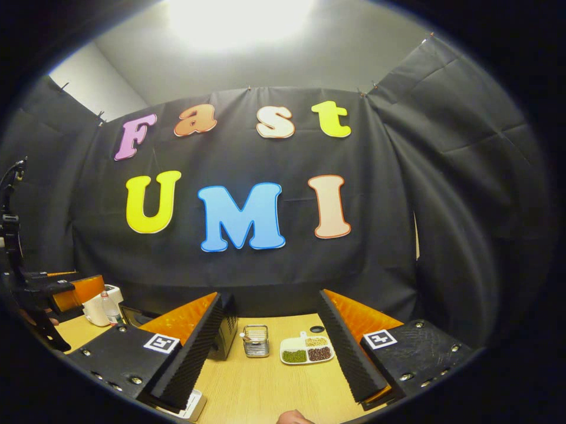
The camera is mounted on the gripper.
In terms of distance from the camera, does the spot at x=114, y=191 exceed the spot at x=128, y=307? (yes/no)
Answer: Yes.
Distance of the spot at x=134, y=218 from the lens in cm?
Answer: 66.9 centimetres.
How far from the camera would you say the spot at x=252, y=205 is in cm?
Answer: 71.3 centimetres.
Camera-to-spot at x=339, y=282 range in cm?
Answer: 70.0 centimetres.
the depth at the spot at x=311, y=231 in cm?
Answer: 72.2 centimetres.
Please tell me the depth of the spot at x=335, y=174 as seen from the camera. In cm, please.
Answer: 76.9 centimetres.
